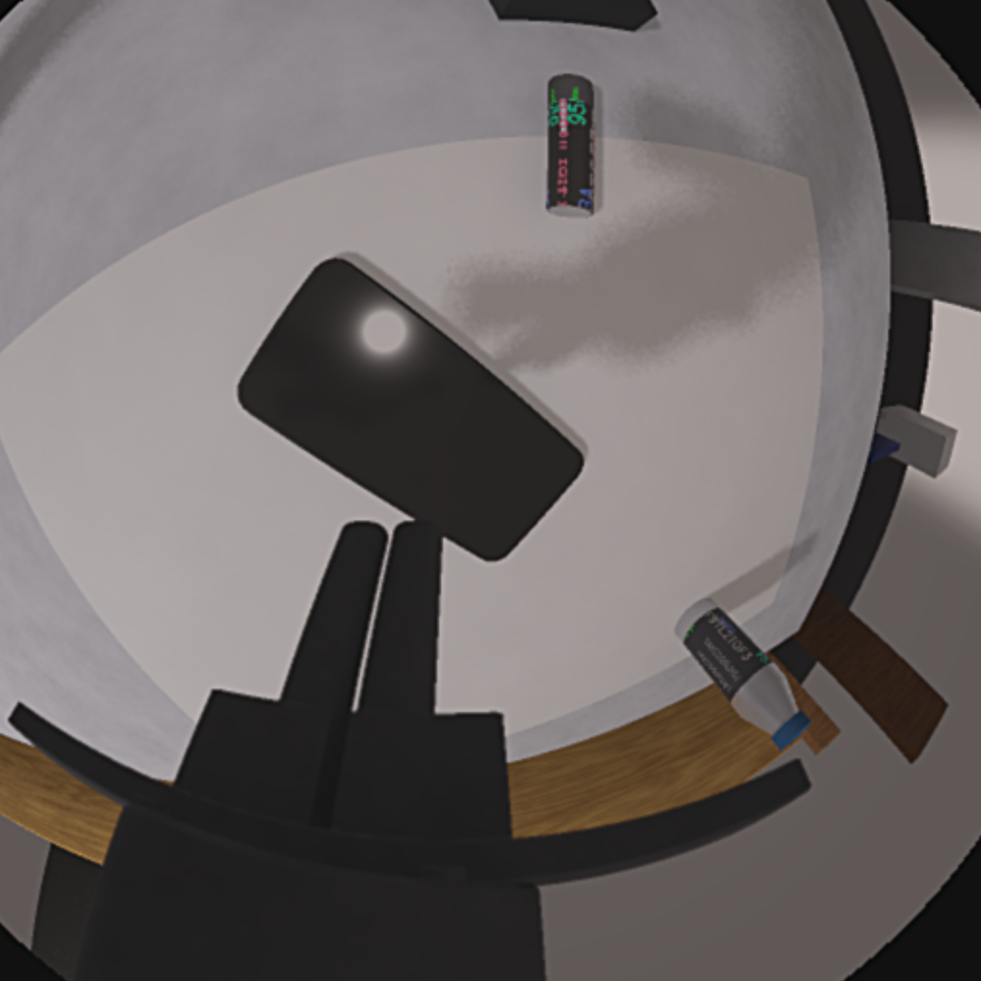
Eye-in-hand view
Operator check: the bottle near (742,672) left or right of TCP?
Pretty sure it's right.
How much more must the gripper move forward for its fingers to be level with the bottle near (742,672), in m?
0.034 m ahead.
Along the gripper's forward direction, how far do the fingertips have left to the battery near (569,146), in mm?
Estimated 84 mm.
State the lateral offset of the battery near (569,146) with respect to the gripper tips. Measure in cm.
That's 6.4 cm to the right.
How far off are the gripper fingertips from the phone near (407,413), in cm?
It measures 7.3 cm.
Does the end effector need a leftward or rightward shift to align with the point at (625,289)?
For the point at (625,289), it's right.
